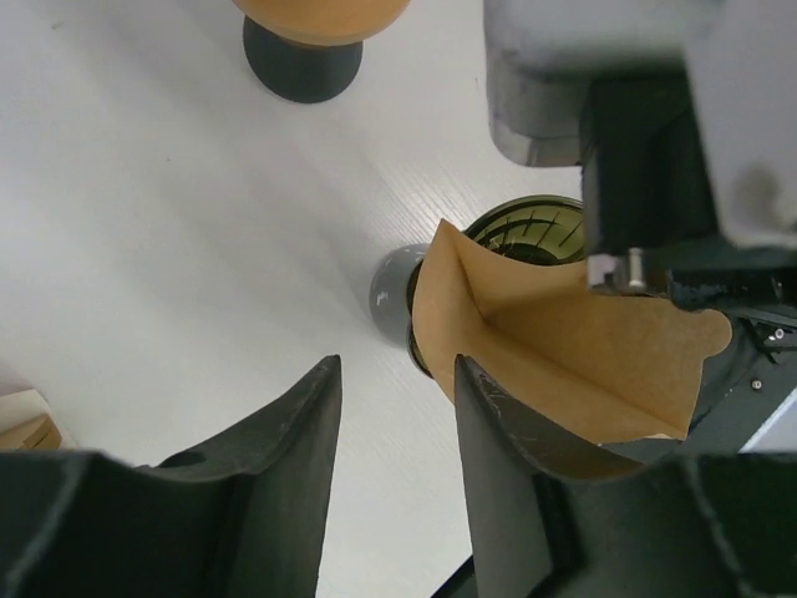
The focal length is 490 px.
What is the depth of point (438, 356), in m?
0.193
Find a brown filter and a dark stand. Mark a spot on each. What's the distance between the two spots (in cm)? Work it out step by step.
Brown filter: pixel (610, 366), depth ~ 20.1 cm
Dark stand: pixel (303, 74), depth ~ 34.8 cm
Difference in the image plane ~ 24.8 cm
Depth difference = 34.8 - 20.1 = 14.7 cm
Straight-line distance = sqrt(difference in the image plane**2 + depth difference**2) = sqrt(24.8**2 + 14.7**2) = 28.8 cm
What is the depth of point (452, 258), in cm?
17.9
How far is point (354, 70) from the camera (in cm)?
37.9
